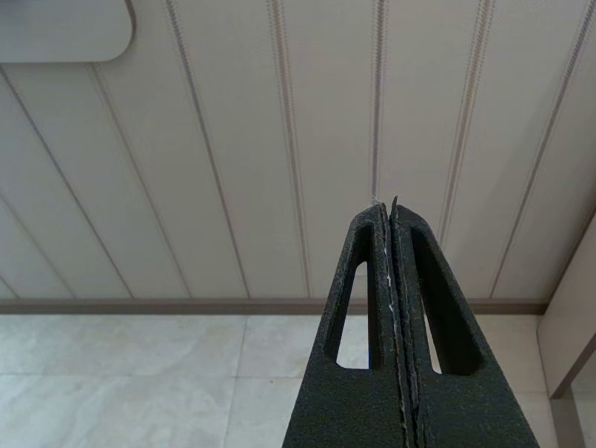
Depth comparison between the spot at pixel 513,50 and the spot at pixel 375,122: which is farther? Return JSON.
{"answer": "spot at pixel 375,122"}
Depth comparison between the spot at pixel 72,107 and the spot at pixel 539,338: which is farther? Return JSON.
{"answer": "spot at pixel 539,338"}
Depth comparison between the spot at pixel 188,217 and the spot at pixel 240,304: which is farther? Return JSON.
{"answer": "spot at pixel 240,304"}
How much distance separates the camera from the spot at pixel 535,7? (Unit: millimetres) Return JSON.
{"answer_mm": 548}
